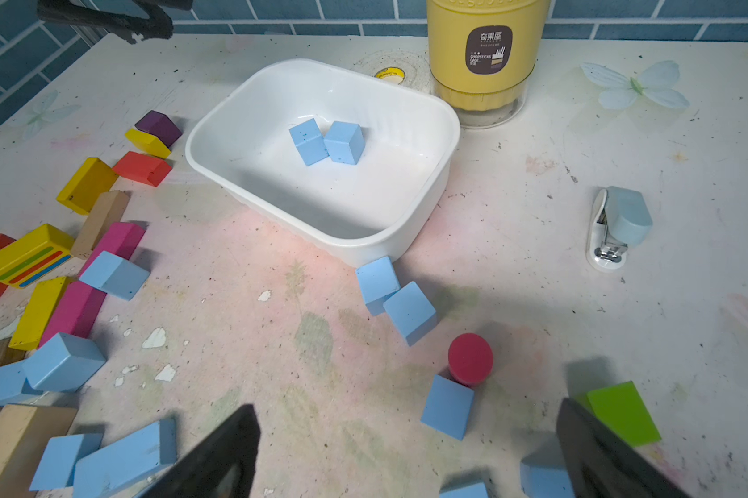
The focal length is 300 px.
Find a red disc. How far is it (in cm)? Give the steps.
Location: (469, 357)
Endpoints: (448, 360), (493, 360)
Size in pixels = 493 - 448 = 45 px
Actual size ≈ 2.9 cm
Distance from the camera = focal length * actual size / size in pixels = 300 * 2.9 / 45 = 19.3 cm
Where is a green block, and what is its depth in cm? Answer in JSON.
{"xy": [617, 405], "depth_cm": 18.2}
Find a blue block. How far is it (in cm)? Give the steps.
Location: (448, 401)
Endpoints: (426, 401), (469, 414)
Size in pixels = sqrt((469 - 426)^2 + (414 - 401)^2) = 45 px
Actual size ≈ 2.9 cm
Distance from the camera = focal length * actual size / size in pixels = 300 * 2.9 / 45 = 19.3 cm
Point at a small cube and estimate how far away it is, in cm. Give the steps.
Location: (376, 275)
Endpoints: (361, 293), (397, 279)
Size in pixels = sqrt((397 - 361)^2 + (293 - 279)^2) = 39 px
Actual size ≈ 3.0 cm
Distance from the camera = focal length * actual size / size in pixels = 300 * 3.0 / 39 = 23.1 cm
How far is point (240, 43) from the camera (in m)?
0.522
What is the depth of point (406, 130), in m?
0.320
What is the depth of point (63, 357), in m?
0.238
